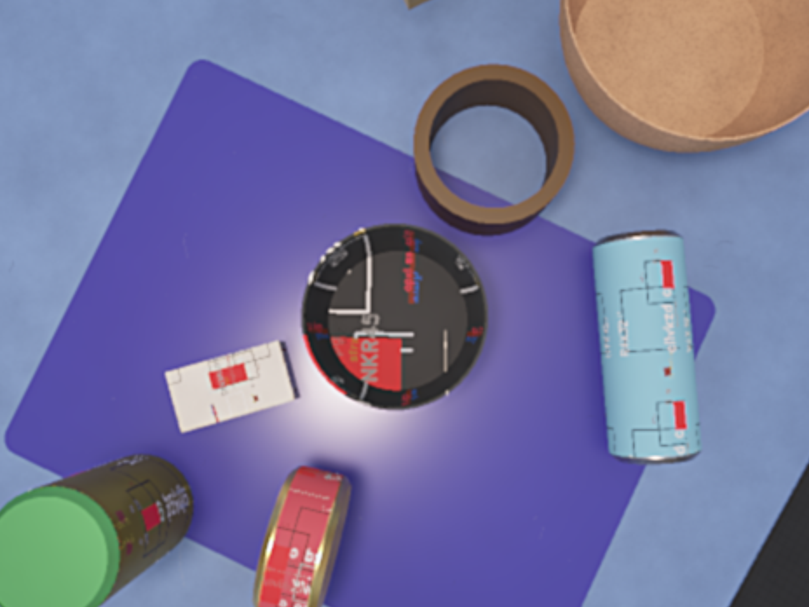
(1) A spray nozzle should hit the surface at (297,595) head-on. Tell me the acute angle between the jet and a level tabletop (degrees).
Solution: 68
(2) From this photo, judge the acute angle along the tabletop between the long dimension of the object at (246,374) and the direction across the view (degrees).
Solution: 16
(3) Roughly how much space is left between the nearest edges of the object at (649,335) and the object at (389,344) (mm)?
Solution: 71
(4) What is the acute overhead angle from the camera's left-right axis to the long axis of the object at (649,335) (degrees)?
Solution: 86
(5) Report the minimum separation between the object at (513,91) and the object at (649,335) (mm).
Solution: 37
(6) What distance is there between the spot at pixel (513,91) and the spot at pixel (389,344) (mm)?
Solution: 172
